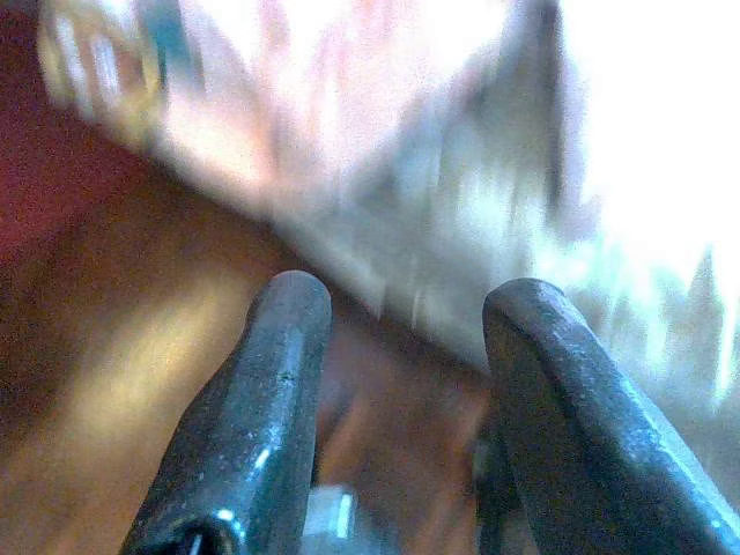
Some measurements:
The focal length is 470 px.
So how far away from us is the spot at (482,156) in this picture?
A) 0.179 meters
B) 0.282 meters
B
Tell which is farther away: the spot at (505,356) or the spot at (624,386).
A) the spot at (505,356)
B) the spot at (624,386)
A
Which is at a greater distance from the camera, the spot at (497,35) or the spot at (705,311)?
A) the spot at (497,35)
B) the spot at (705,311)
B
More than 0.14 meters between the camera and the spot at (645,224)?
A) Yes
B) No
A
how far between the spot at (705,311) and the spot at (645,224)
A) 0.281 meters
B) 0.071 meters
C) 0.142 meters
B
